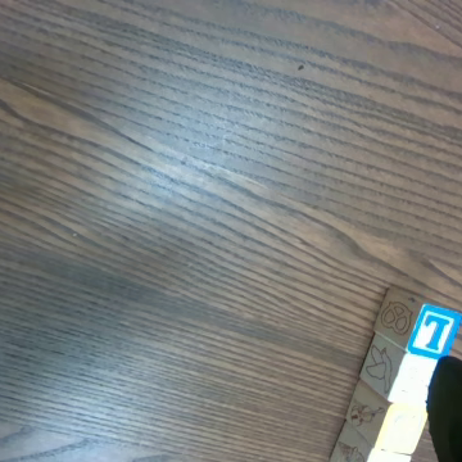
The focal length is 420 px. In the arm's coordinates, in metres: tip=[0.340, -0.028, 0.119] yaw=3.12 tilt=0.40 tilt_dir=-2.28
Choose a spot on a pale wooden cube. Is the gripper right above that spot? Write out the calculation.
Pale wooden cube: pixel (389, 422)
Spot straight below the gripper: (138, 260)
Gap right in the image ≈ 0.140 m
Gap up in the image ≈ -0.097 m
Image right, in the arm's axes = (cos(yaw), sin(yaw)) = (cos(3.12), sin(3.12)) = (-1.000, 0.022)
Image up, in the arm's axes = (-sin(yaw), cos(yaw)) = (-0.022, -1.000)
Move = gap right · image right + gap up · image up = 0.140 · (-1.000, 0.022) + (-0.097) · (-0.022, -1.000) = (-0.138, 0.100) m
Target = tip + move = (0.340, -0.028) + (-0.138, 0.100) = (0.202, 0.072) m
Distance to move = √((-0.138)² + 0.100²) = 0.170 m
Lined up (within 0.02 m)? 0.170 ≥ 0.02, so no
